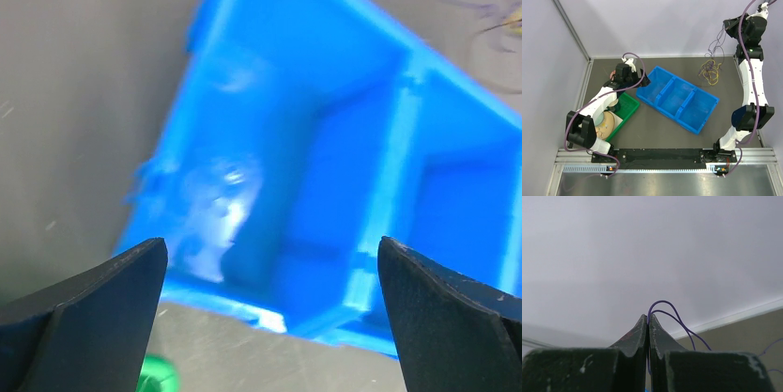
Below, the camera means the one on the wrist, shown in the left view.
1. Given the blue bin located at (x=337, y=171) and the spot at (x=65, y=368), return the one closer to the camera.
the spot at (x=65, y=368)
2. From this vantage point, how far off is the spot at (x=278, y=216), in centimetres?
~33.8 cm
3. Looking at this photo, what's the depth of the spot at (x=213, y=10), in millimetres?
~213 mm
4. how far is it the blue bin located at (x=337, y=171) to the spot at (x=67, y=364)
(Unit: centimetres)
~24.7 cm
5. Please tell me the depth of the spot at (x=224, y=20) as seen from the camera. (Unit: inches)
~8.3 in
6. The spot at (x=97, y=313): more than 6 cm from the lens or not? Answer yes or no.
yes
